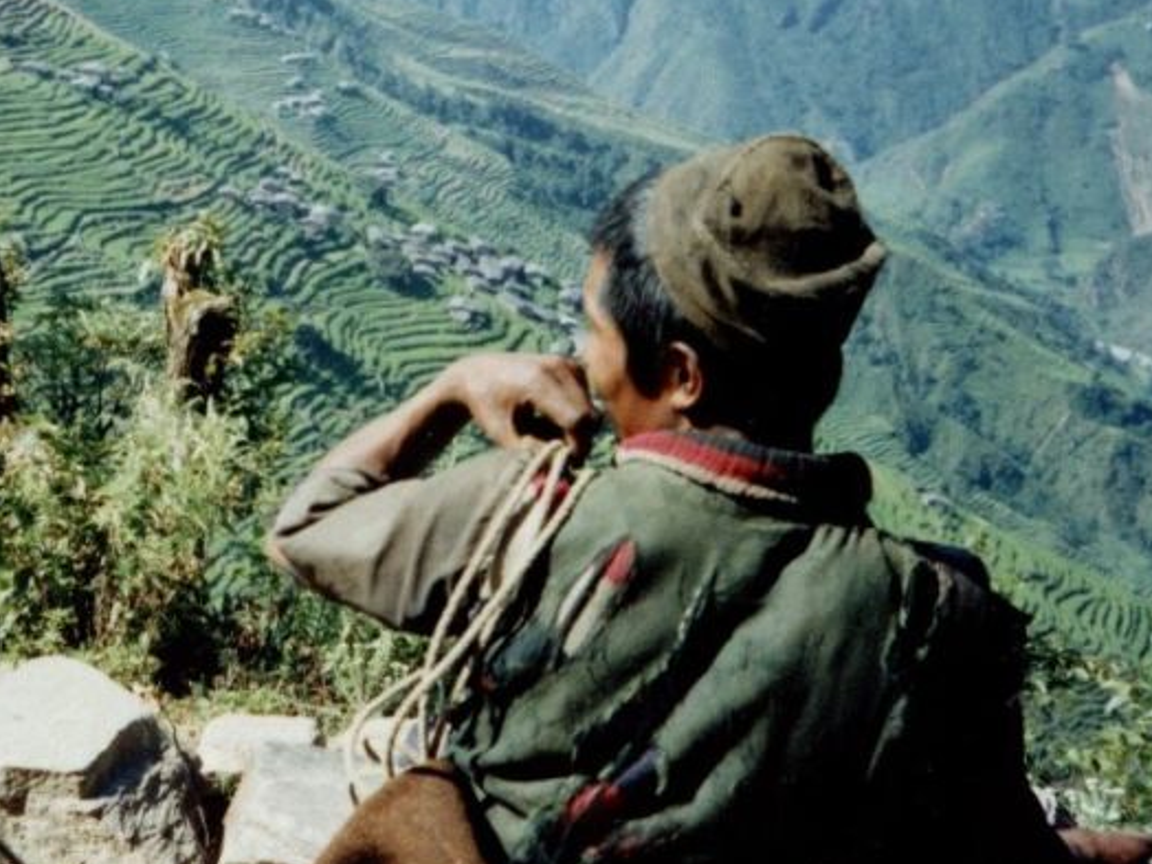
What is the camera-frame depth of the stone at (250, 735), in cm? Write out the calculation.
Opposite edges: (196, 758), (314, 719)
Real span across the line of sight ≈ 39.2 cm
Apparent span = √((314 - 196)² + (758 - 719)²) = 124 px
Focal length ≈ 1170 px
Depth = focal length · real span / apparent span = 1170 · 39.2 / 124 = 369.9 cm
